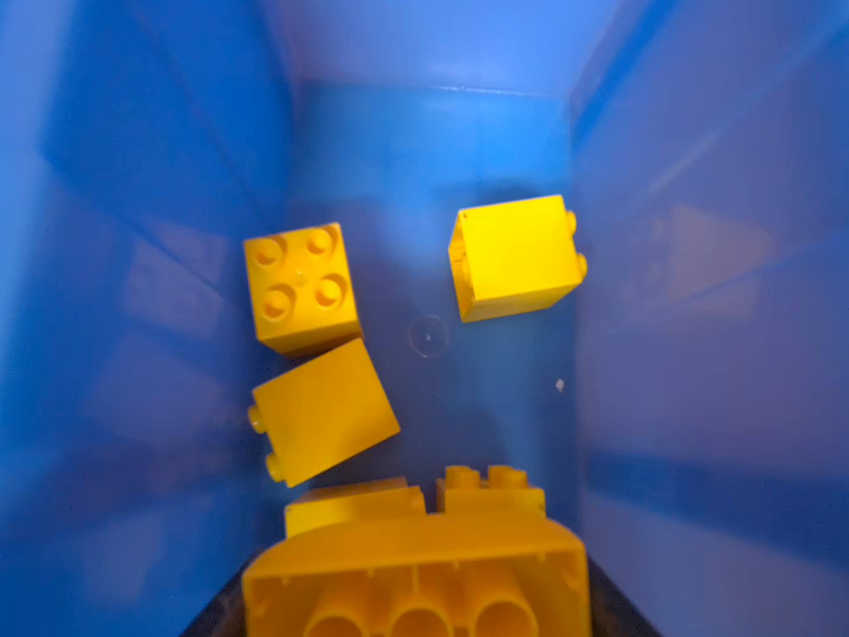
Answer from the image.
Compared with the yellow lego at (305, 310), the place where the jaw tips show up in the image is lower.
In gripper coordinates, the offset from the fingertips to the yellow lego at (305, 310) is 35 mm left, 41 mm up and 56 mm forward.
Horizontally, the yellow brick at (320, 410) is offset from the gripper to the left.
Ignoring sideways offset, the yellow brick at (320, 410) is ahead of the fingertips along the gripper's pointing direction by 43 mm.
